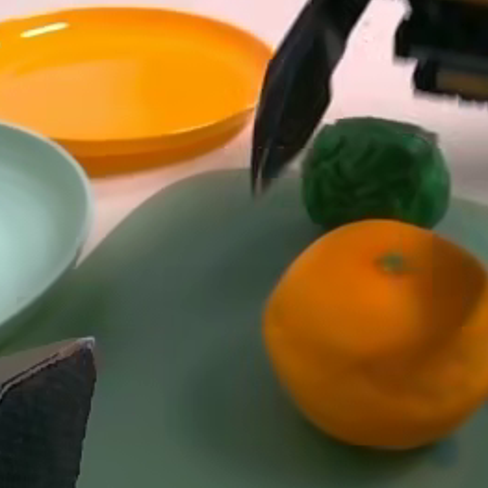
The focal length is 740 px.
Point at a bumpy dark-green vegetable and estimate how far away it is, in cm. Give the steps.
Position in the image: (373, 173)
Edge pixels: (301, 174), (447, 171)
Apparent size = √((447 − 301)² + (174 − 171)²) = 146 px
Physical size ≈ 6.1 cm
Distance = focal length × physical size / apparent size = 740 × 6.1 / 146 = 30.9 cm
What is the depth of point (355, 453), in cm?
23.6
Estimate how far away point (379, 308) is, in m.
0.212
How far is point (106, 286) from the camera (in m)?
0.297
